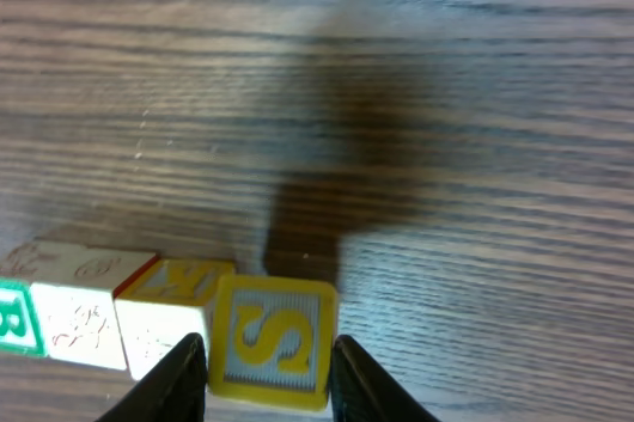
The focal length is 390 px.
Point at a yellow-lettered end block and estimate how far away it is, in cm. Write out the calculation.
Position in the image: (274, 311)
Edge pixels: (265, 403), (279, 277)
Size in the image = sqrt((279 - 265)^2 + (403 - 277)^2) = 127 px
Actual size: about 3.1 cm
Depth = focal length * actual size / size in the image = 390 * 3.1 / 127 = 9.5 cm
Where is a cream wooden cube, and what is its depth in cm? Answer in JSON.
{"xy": [165, 304], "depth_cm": 11.3}
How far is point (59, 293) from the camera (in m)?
0.121
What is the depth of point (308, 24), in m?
0.105
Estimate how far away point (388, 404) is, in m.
0.061
